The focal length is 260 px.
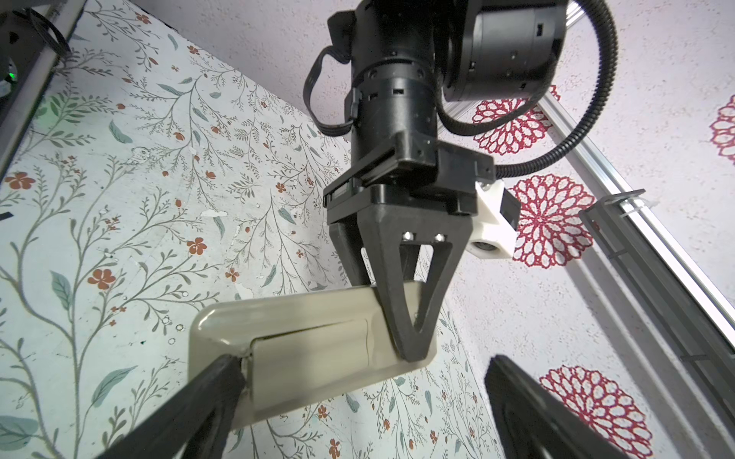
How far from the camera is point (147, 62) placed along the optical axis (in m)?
0.341

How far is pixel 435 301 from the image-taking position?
148mm

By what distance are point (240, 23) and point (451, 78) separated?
515 mm

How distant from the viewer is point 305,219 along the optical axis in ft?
1.394

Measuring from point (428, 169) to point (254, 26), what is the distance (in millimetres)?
560

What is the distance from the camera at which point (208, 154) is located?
0.344 metres

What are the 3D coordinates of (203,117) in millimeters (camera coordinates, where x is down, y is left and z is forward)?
(-143, 232, 369)

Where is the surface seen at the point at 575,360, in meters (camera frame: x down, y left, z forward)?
(0.263, -0.432, 0.525)

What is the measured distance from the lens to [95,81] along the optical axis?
0.281 meters

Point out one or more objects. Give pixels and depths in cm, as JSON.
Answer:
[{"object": "remote control", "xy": [310, 341], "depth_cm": 11.0}]

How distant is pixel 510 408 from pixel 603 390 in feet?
2.068

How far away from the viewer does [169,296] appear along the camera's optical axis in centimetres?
23.8

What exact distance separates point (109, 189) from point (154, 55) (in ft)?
0.740

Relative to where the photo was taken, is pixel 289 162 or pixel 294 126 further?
pixel 294 126

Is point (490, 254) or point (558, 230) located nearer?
point (490, 254)

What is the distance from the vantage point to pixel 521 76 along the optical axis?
0.156 m

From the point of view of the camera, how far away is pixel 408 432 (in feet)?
1.209
